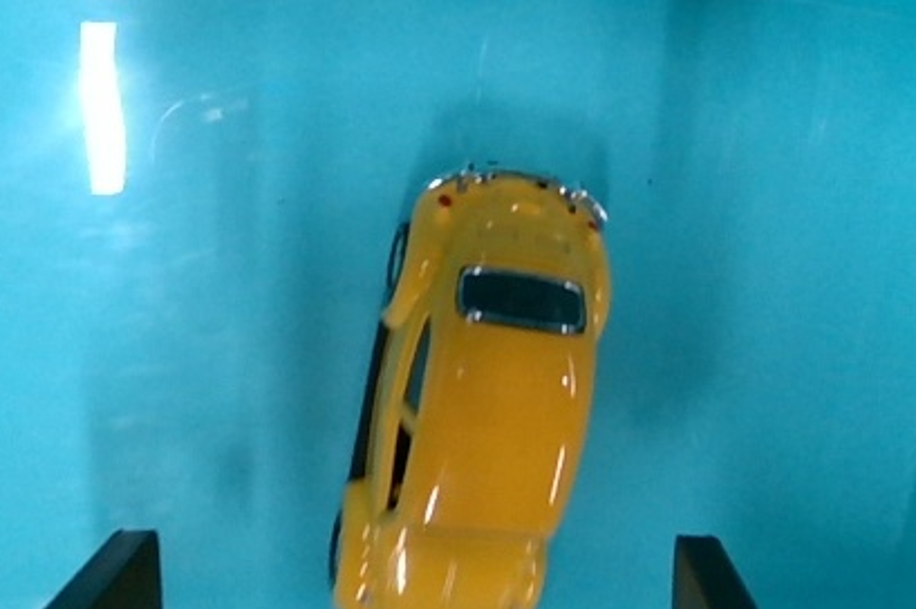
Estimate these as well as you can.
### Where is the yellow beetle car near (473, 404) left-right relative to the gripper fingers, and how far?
10 mm right

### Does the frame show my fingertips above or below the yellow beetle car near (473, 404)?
below

